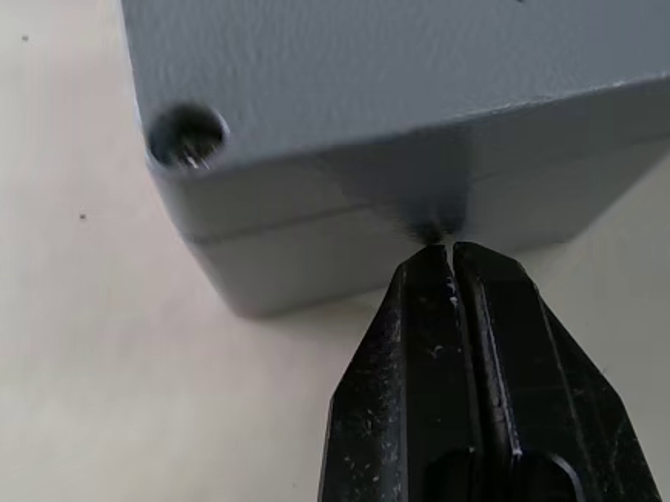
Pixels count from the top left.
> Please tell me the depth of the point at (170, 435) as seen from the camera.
11 cm
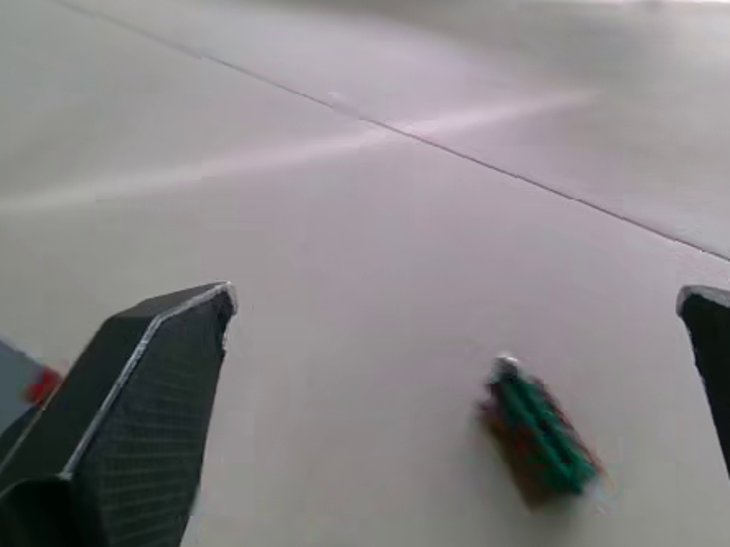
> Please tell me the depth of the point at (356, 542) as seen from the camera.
21 cm
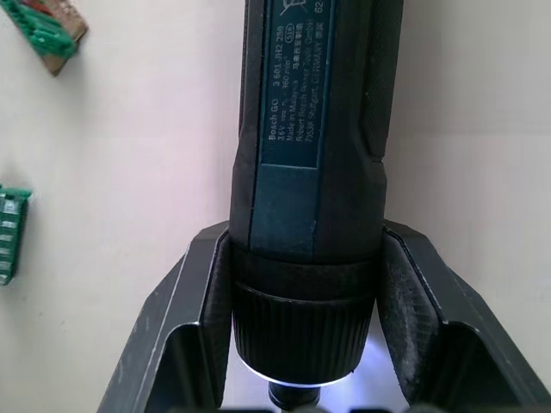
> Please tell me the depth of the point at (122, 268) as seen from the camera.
13 cm
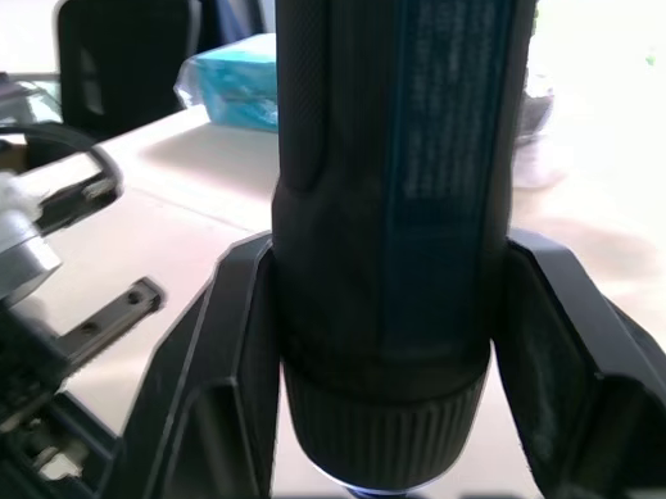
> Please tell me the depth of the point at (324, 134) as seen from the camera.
6 cm
